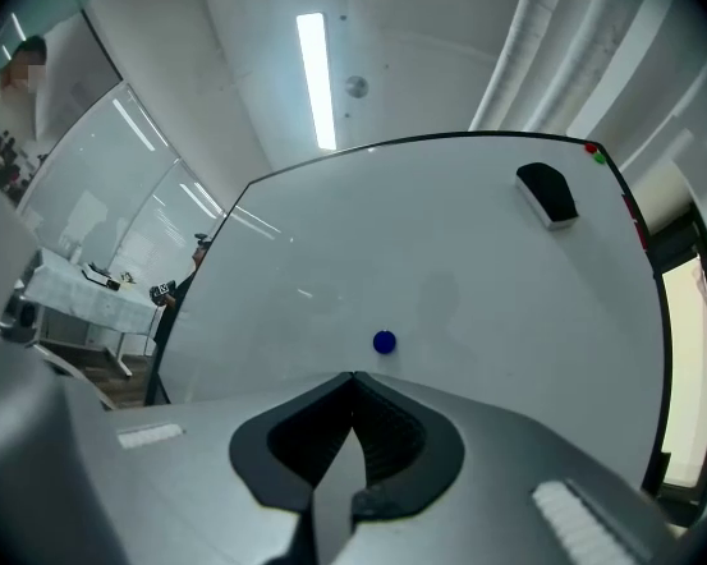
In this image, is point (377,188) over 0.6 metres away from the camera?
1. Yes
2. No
2
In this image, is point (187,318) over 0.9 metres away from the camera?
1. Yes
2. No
2
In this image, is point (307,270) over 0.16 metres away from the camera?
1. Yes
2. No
1
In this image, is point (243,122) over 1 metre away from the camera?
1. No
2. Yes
2
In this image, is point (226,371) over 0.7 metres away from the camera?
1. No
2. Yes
1
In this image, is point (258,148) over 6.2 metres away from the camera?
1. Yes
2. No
2
